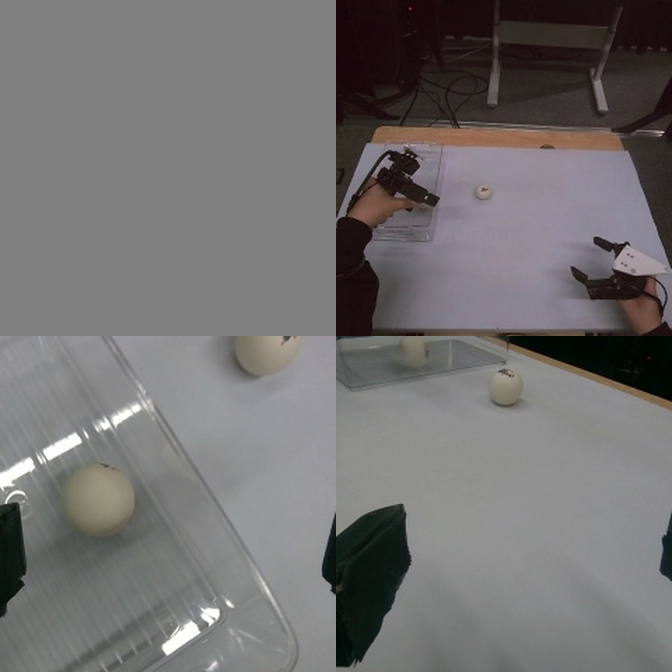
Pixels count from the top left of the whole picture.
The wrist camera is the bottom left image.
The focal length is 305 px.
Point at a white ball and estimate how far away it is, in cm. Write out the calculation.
Pixel: (98, 499)
Endpoints: (62, 500), (135, 500)
Size in the image = 135 - 62 = 73 px
True size: about 4.1 cm
Depth = focal length * true size / size in the image = 305 * 4.1 / 73 = 17.1 cm
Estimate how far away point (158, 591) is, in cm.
19.0
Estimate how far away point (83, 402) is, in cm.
20.0
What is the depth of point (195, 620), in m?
0.191
